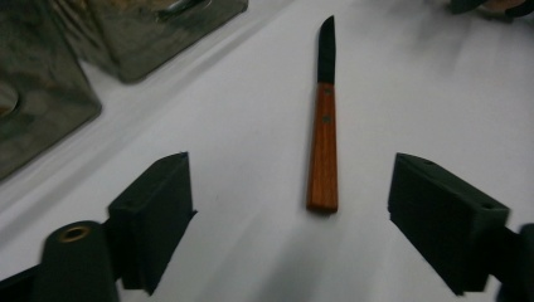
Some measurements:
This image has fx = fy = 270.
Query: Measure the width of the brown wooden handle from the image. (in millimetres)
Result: 14 mm
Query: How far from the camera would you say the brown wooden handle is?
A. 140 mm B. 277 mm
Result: A
